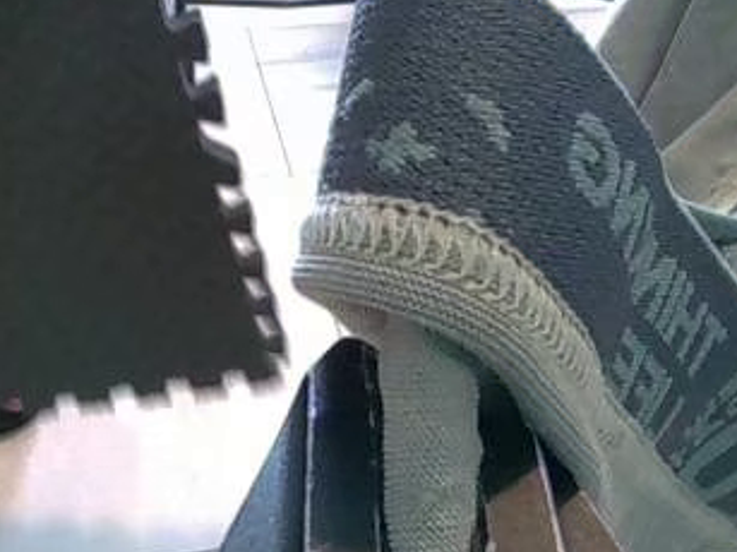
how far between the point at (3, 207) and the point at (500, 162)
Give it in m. around 0.624 m
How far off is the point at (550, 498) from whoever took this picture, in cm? around 7.7 cm
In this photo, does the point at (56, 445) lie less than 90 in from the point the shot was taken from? yes
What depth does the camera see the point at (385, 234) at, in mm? around 80 mm
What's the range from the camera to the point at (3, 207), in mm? around 656 mm
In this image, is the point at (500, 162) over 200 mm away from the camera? no
